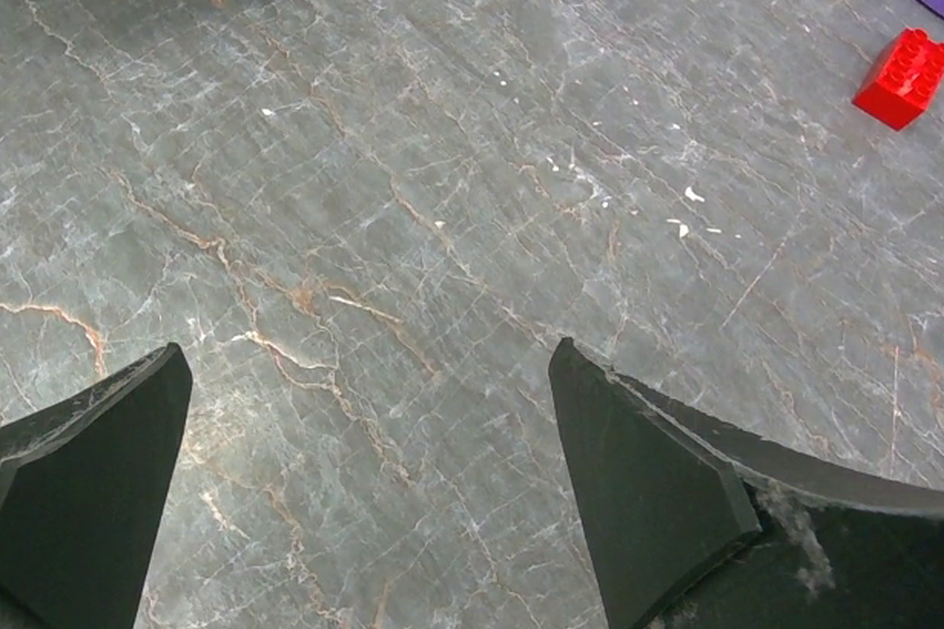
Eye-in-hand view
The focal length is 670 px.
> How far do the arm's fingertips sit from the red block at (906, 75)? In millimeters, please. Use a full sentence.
The Euclidean distance from the gripper fingertips to the red block at (906, 75) is 419 mm.
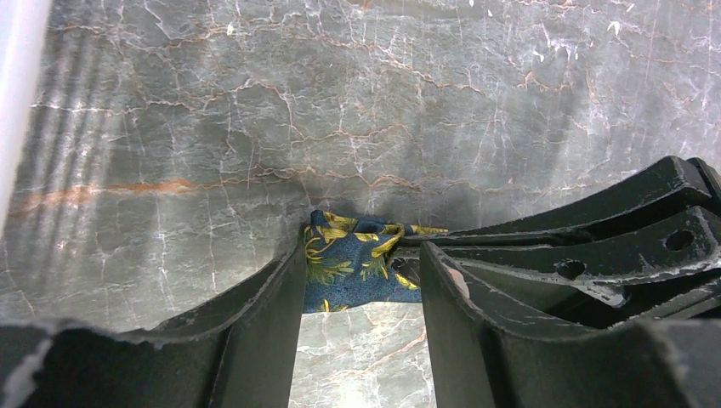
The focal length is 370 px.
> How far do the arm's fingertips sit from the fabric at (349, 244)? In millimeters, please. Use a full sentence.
The Euclidean distance from the gripper fingertips to the fabric at (349, 244) is 14 mm.
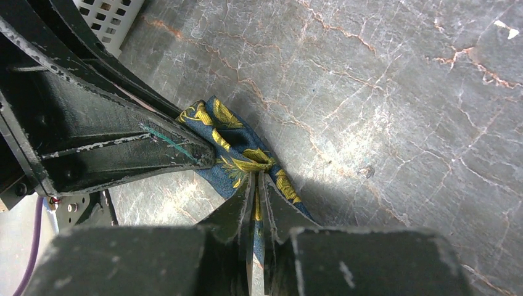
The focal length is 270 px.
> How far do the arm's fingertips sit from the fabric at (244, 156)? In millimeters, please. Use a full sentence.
The Euclidean distance from the gripper fingertips to the fabric at (244, 156) is 14 mm.
